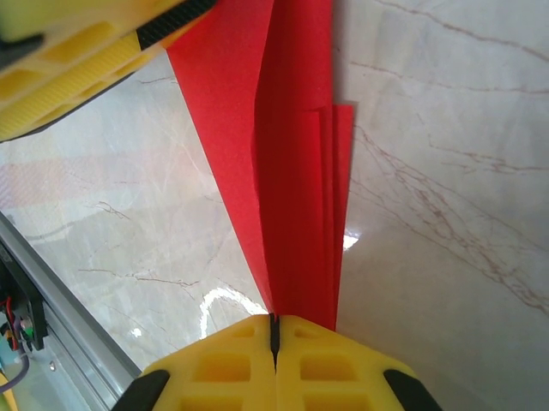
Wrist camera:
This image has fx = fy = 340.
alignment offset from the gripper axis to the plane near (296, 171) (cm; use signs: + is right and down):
0, -4
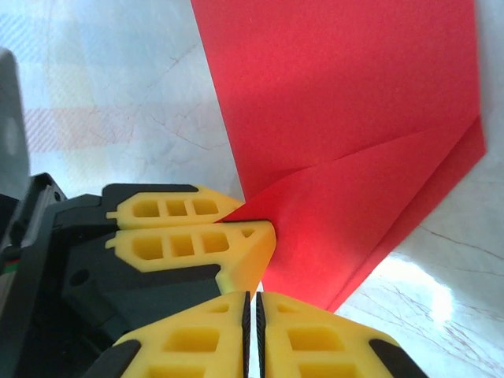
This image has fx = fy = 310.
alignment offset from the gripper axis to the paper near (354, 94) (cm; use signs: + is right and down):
3, -6
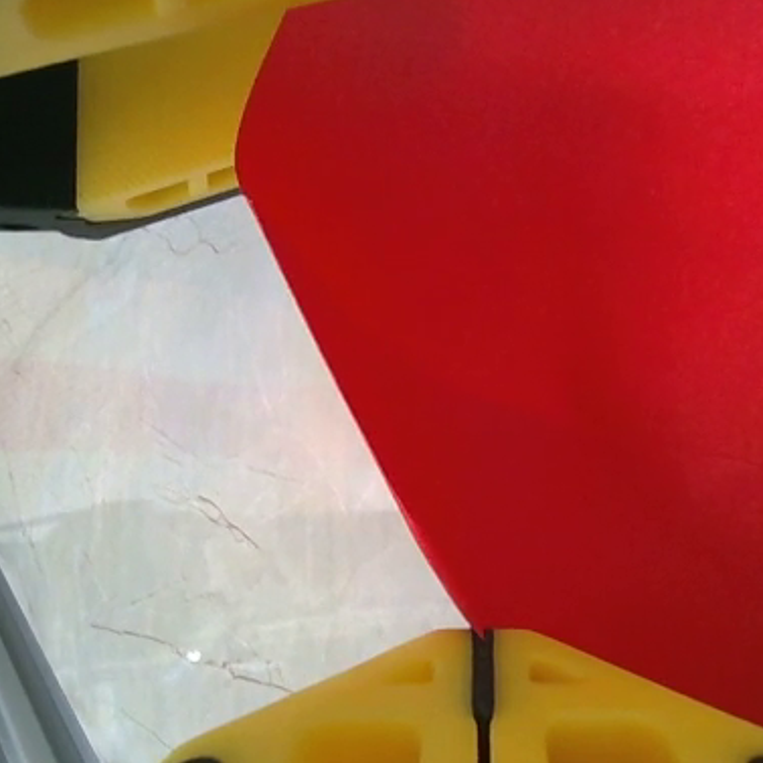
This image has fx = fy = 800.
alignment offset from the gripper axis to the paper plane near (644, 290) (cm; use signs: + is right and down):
2, -3
